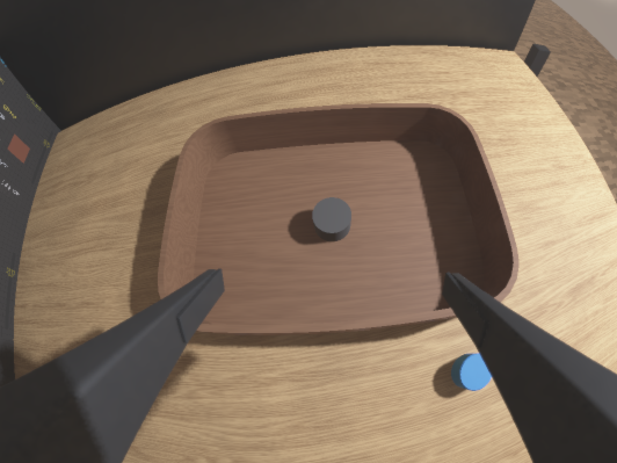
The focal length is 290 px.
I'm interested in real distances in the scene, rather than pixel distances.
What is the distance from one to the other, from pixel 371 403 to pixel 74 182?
52.8 cm

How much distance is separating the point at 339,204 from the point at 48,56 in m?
0.568

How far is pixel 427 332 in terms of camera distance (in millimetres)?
247

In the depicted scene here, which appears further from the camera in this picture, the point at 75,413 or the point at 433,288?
the point at 433,288

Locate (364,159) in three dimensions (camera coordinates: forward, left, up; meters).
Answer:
(0.321, -0.065, 0.084)

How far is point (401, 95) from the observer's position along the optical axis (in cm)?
36.2

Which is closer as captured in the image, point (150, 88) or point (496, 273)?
point (496, 273)

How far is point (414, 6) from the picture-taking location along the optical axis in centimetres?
34.6

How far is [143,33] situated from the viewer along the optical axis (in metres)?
0.326

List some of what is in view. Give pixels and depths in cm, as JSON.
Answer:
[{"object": "cylinder", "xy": [332, 218], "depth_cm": 27.1}, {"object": "bin", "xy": [392, 238], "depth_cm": 28.3}]

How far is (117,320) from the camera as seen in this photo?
277mm

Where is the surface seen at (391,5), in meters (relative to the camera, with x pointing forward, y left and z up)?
(0.347, -0.129, 0.366)

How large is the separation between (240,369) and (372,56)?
0.482 meters

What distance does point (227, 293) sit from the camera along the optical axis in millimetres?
277

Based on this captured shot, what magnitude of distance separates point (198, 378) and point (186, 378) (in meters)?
0.015

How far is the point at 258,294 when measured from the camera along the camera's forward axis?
0.901 ft

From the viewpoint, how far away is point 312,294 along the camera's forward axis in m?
0.270

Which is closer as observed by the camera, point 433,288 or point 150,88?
point 433,288
